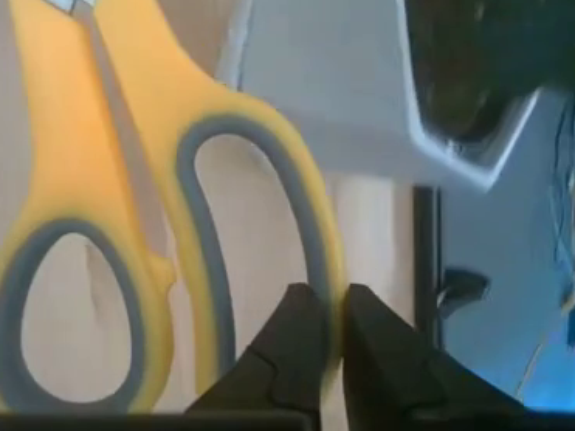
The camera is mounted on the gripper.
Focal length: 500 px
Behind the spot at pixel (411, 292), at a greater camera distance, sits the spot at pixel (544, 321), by 183 mm.
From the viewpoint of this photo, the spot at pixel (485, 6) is 220 mm away.
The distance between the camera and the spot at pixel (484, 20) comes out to 221 mm.
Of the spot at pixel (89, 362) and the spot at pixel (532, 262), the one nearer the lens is the spot at pixel (89, 362).
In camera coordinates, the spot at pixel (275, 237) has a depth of 352 mm.
